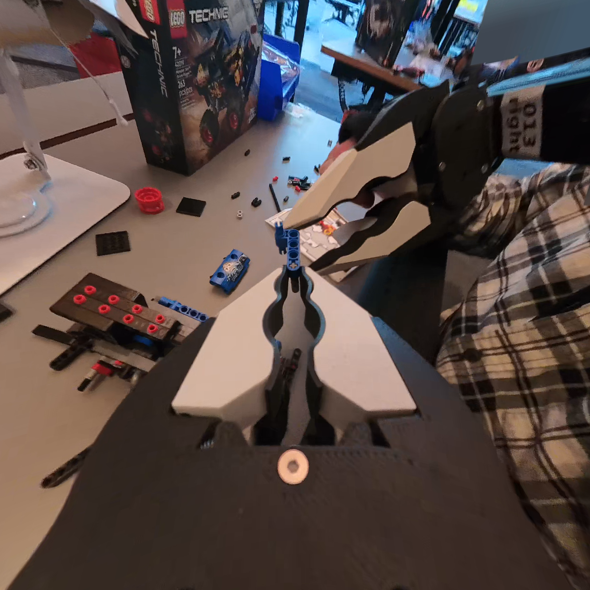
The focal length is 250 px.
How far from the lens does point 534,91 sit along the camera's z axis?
13.4 cm

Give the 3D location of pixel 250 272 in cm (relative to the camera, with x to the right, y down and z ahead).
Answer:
(-5.6, -2.8, 31.0)

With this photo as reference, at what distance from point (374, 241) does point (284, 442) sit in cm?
18.0

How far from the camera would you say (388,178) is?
157mm

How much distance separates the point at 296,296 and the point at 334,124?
0.546 metres

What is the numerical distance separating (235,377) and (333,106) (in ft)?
11.282

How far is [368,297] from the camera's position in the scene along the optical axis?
30.1 centimetres

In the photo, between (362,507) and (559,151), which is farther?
(559,151)

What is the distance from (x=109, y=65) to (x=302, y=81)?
7.000 ft

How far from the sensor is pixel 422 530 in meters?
0.041

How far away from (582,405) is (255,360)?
8.34 inches

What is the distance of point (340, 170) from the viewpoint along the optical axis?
145mm

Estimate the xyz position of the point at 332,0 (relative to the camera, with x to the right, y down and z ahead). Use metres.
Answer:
(0.631, -5.021, 4.216)

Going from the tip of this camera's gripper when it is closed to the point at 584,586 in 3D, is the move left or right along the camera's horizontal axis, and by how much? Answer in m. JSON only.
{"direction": "right", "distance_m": 0.165}

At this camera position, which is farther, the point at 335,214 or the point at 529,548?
the point at 335,214

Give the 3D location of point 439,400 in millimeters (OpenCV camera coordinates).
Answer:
(38, 28, 66)

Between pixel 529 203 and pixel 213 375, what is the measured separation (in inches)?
16.92

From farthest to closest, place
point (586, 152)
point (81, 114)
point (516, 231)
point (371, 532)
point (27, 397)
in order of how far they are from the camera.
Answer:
1. point (81, 114)
2. point (516, 231)
3. point (27, 397)
4. point (586, 152)
5. point (371, 532)

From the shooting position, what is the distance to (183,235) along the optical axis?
32.2 centimetres

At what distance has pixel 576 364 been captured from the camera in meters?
0.163

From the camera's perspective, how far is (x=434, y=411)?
63 mm

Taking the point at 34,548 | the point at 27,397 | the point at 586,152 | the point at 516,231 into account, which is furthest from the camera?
the point at 516,231

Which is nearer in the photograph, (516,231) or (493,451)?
(493,451)

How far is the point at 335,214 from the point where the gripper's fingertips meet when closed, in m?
0.286

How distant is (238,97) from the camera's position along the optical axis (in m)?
0.435

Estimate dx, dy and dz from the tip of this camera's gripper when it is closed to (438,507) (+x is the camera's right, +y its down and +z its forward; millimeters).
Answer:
(25, 53, -108)

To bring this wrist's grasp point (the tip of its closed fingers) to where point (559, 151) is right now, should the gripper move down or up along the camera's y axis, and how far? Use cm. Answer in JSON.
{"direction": "up", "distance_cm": 6.2}
